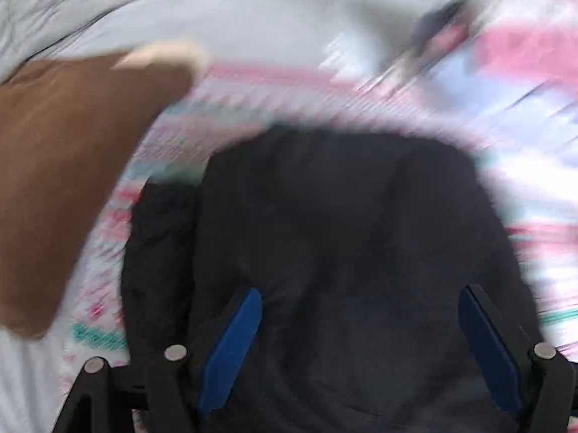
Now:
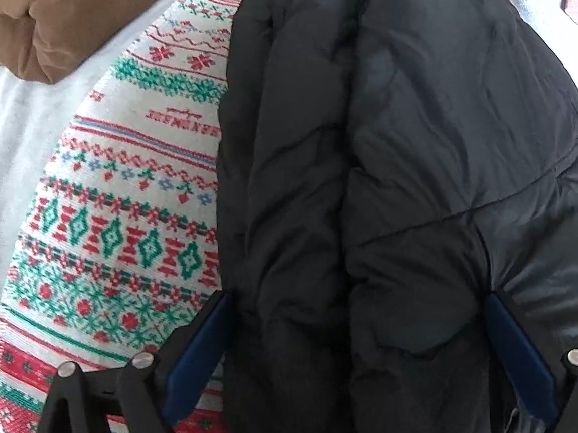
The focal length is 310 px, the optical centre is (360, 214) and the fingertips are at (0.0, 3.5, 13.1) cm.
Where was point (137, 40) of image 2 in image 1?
[80, 300]
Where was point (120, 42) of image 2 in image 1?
[69, 301]
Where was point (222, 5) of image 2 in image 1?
[123, 240]
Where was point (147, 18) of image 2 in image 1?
[80, 274]
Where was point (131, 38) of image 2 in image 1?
[75, 298]
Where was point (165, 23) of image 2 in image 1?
[92, 277]
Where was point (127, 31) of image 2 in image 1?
[70, 289]
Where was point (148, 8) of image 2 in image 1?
[76, 261]
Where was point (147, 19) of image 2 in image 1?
[79, 274]
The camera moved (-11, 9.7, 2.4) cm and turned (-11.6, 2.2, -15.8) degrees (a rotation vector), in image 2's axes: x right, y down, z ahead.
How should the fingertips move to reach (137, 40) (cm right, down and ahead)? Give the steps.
In image 1: (80, 300)
Lens distortion: too large to triangulate
Depth: about 14.5 cm
Right of the camera: about -15.3 cm
Down from the camera: about -12.0 cm
From the fingertips = (right, down, depth) - fingertips = (-15.3, -12.0, 14.5) - (0.0, 3.5, 13.1) = (-15.3, -15.5, 1.4) cm
Between the fingers? no
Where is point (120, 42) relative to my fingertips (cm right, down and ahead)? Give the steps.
In image 1: (69, 301)
Lens distortion: too large to triangulate
Depth: about 13.6 cm
Right of the camera: about -16.2 cm
Down from the camera: about -11.6 cm
From the fingertips = (right, down, depth) - fingertips = (-16.2, -11.6, 13.6) - (0.0, 3.5, 13.1) = (-16.2, -15.1, 0.5) cm
Between the fingers? no
